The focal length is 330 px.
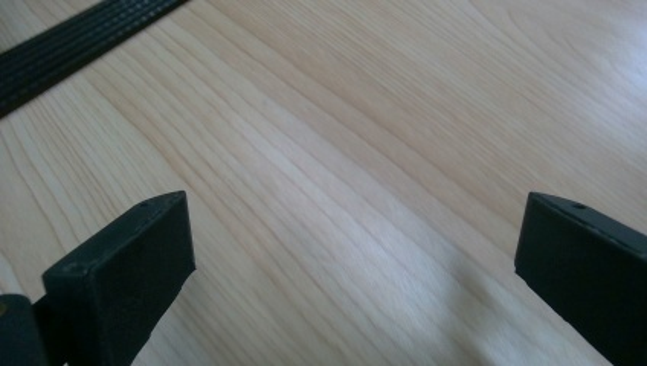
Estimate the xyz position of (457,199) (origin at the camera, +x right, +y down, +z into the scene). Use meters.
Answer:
(0.051, 0.006, 0.125)

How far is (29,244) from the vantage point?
0.12m

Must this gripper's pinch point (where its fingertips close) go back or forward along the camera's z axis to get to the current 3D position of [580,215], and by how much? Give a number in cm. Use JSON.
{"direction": "back", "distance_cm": 4.4}

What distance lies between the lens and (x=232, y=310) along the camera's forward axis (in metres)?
0.11

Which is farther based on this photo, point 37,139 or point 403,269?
point 37,139

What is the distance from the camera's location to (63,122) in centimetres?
15.0

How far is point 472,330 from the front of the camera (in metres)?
0.10

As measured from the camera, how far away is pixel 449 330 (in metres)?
0.10

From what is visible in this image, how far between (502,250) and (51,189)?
0.18m

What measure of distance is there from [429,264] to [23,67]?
8.16 inches

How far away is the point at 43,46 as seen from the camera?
168 mm

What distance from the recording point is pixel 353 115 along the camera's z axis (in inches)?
5.71

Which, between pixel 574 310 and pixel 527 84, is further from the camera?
pixel 527 84

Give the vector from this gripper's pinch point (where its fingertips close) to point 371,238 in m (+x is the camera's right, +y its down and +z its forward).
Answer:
(0.009, 0.014, 0.007)

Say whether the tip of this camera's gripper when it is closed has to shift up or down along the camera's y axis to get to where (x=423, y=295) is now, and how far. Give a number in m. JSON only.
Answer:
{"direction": "down", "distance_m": 0.031}

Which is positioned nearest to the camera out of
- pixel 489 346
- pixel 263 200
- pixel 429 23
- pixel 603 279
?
pixel 603 279

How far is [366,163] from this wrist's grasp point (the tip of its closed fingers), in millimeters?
27

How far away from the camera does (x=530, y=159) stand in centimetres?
13.2

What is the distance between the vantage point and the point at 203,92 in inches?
6.09

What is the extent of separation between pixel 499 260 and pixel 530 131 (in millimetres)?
59

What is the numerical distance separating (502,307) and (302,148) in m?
0.09

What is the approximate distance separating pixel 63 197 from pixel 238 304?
3.41 inches

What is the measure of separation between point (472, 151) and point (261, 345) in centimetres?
10.7

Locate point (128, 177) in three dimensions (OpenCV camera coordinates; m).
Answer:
(-0.080, -0.002, 0.135)

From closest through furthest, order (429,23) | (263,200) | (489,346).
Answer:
(489,346) → (263,200) → (429,23)

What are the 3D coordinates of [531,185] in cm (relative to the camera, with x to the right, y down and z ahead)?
(8.0, 0.1, 12.7)
